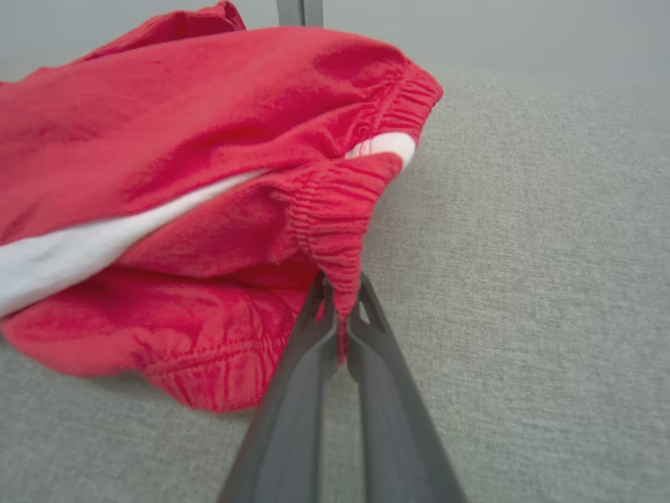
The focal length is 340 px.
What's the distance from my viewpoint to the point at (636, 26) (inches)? It's 18.8 in away.
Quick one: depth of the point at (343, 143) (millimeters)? 113 mm, roughly.
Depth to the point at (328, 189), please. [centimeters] The depth is 9.5 cm.
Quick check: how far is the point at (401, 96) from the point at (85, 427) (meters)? About 0.153 m apart.
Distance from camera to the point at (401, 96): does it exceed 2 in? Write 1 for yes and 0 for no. 1
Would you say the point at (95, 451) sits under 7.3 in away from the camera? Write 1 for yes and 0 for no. 1
